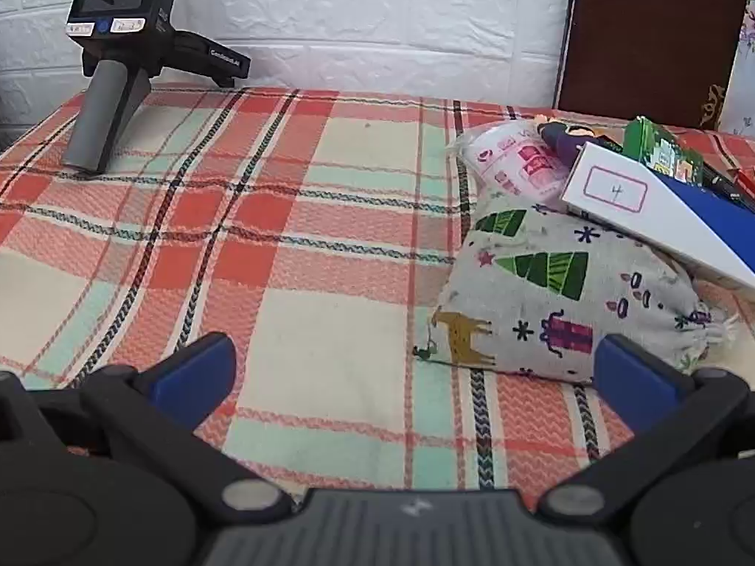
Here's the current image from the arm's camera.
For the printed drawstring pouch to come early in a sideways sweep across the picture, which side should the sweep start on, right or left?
Right

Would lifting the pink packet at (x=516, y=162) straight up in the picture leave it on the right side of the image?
Yes

